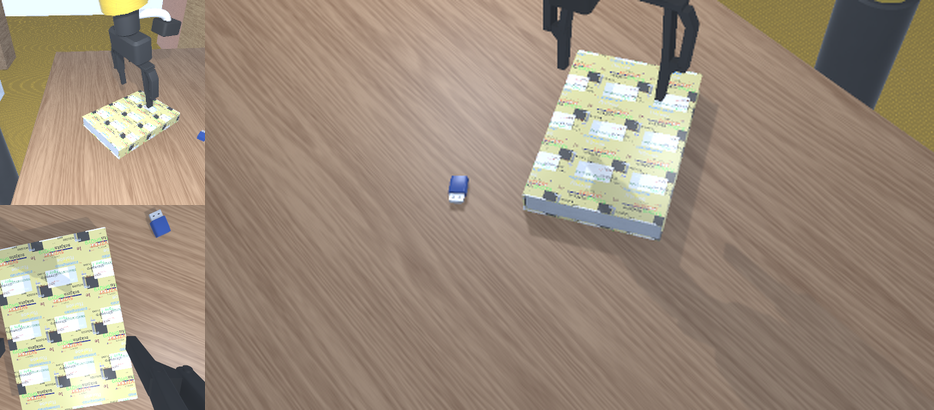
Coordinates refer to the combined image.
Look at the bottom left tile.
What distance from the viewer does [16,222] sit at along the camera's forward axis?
0.197 m

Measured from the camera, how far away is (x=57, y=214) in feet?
0.663

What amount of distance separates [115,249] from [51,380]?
6.87 inches

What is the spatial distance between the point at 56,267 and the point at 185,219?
168 millimetres

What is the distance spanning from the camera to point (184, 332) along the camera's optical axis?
0.766ft

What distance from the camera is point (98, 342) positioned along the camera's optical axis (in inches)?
7.74

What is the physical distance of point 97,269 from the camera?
0.189 meters

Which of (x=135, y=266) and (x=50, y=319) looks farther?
(x=135, y=266)

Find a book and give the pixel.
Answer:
(63, 323)

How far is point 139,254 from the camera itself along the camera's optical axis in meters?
0.218

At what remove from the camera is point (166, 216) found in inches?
8.55

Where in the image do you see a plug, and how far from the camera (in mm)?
(159, 223), 208 mm

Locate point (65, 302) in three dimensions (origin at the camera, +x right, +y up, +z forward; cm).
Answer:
(-4.2, 0.5, 18.8)

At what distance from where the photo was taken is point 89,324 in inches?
7.63

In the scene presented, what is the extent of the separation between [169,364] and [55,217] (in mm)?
235

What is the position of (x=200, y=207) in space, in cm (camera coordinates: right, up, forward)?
(11.8, 12.1, 22.1)

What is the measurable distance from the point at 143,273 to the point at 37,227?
0.145 metres
